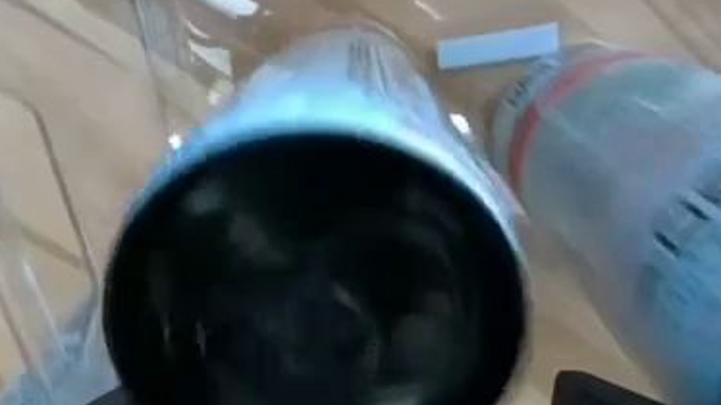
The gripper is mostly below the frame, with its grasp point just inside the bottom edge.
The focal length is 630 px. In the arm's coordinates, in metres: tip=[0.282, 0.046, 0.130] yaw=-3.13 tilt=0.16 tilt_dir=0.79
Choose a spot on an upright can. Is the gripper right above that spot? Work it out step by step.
Upright can: pixel (315, 309)
Spot straight below the gripper: (372, 396)
Gap right in the image ≈ -0.008 m
Gap up in the image ≈ 0.026 m
Image right, in the arm's axes = (cos(yaw), sin(yaw)) = (cos(-3.13), sin(-3.13)) = (-1.000, -0.012)
Image up, in the arm's axes = (-sin(yaw), cos(yaw)) = (0.012, -1.000)
Move = gap right · image right + gap up · image up = -0.008 · (-1.000, -0.012) + 0.026 · (0.012, -1.000) = (0.008, -0.026) m
Target = tip + move = (0.282, 0.046) + (0.008, -0.026) = (0.290, 0.020) m
Distance to move = √(0.008² + (-0.026)²) = 0.027 m
Lined up (within 0.02 m)? 0.027 ≥ 0.02, so no
